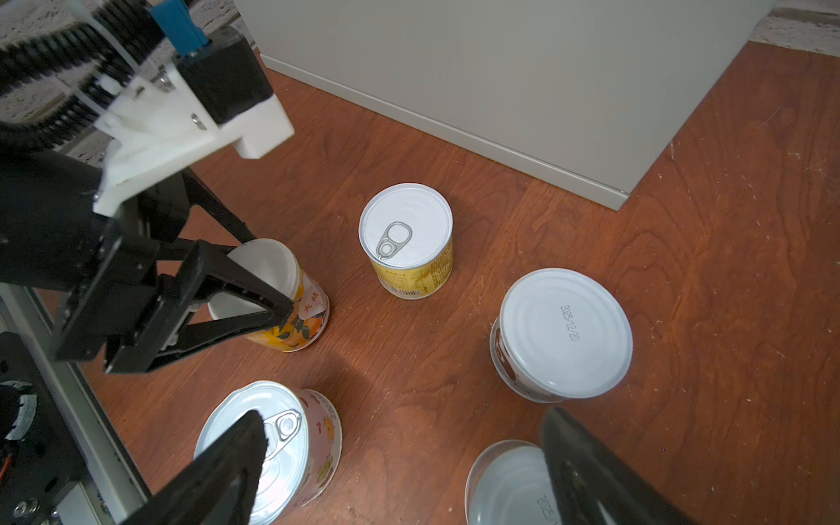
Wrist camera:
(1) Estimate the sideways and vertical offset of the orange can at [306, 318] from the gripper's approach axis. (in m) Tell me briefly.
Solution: The gripper should go 0.073m to the left and 0.060m down.
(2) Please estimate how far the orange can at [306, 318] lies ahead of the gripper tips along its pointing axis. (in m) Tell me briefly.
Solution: Around 0.128m forward.
